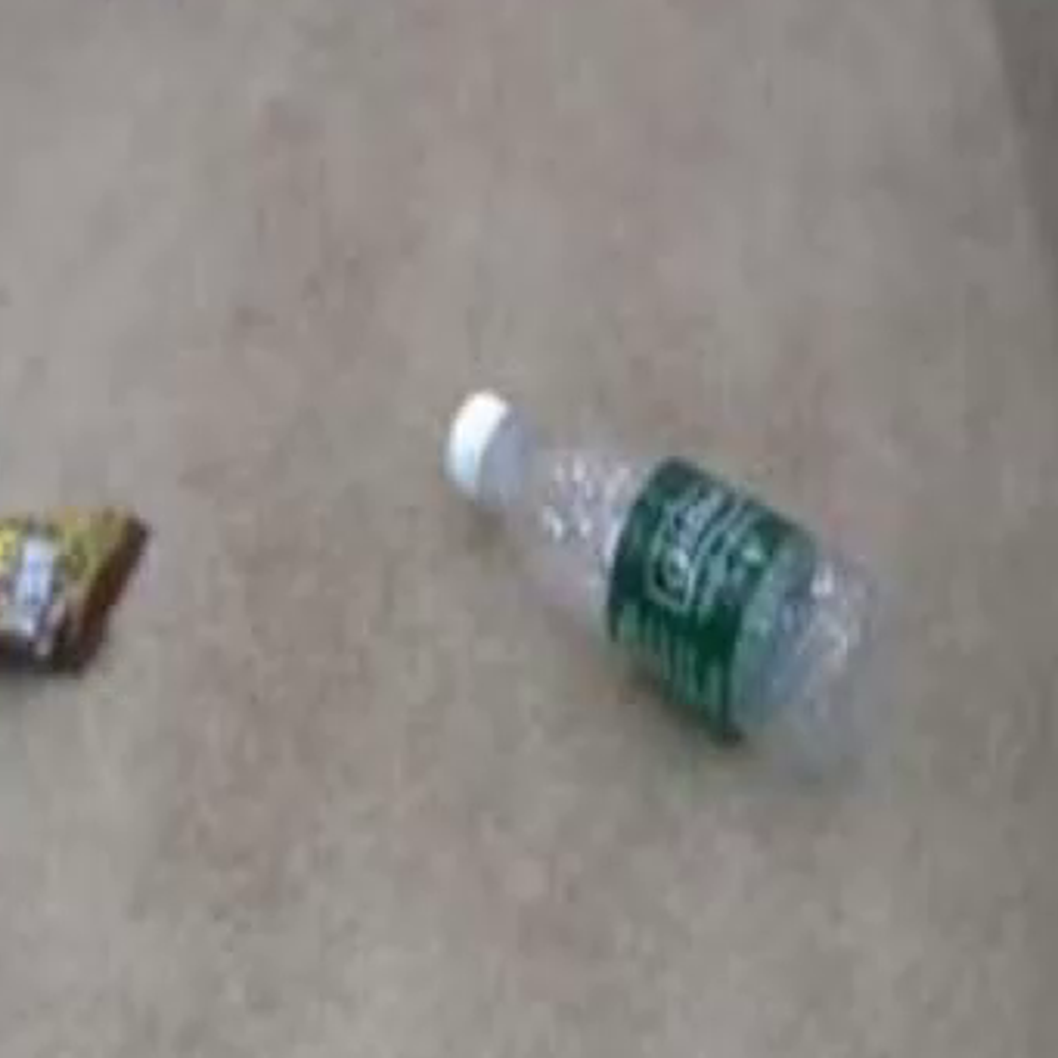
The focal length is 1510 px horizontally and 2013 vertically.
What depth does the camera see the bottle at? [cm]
53.6 cm

